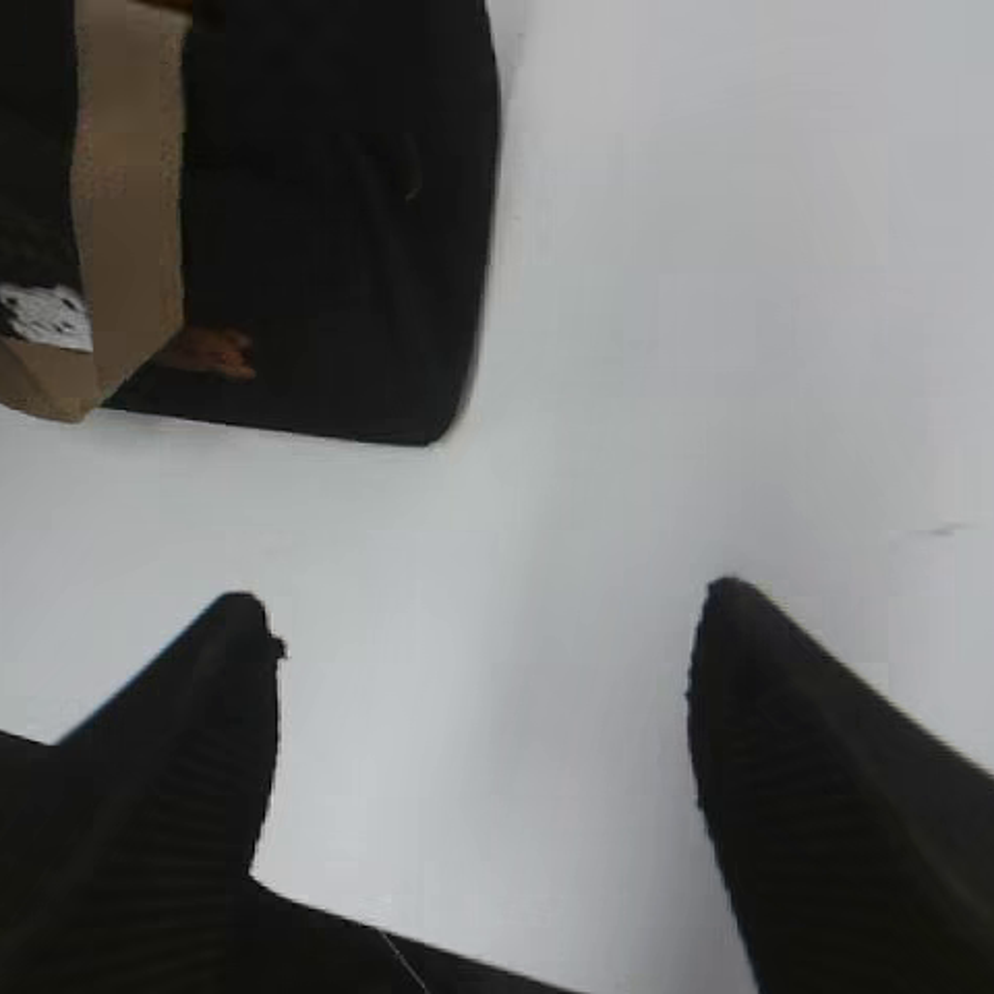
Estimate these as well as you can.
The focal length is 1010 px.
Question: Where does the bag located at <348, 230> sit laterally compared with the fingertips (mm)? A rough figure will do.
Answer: left 34

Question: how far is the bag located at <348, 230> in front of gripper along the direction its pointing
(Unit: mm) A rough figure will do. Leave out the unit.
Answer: 180

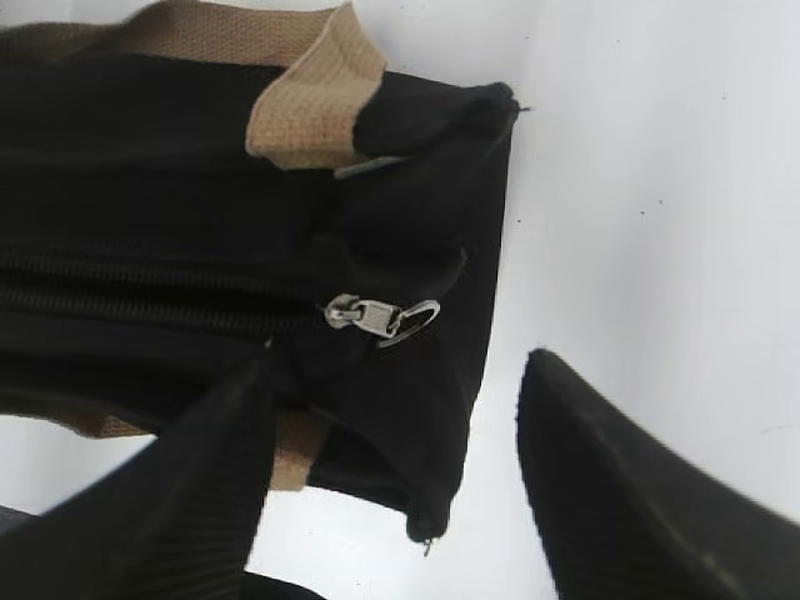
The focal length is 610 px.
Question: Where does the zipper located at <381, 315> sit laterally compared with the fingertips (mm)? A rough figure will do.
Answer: left 3

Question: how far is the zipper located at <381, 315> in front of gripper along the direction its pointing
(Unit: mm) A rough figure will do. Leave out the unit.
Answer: 42

